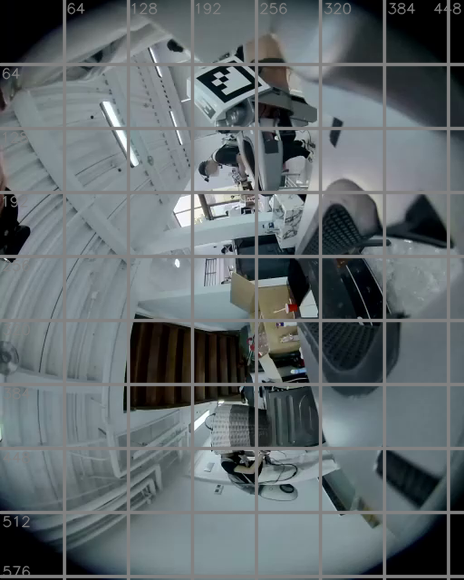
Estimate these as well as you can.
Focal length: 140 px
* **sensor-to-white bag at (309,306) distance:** 0.91 m.
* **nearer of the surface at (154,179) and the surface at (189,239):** The surface at (189,239).
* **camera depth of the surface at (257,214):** 1.76 m.
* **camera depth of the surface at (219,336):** 2.75 m.
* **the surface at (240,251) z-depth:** 1.85 m.
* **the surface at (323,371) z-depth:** 0.06 m.
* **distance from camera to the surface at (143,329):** 1.69 m.
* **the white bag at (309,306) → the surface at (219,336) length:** 2.19 m.
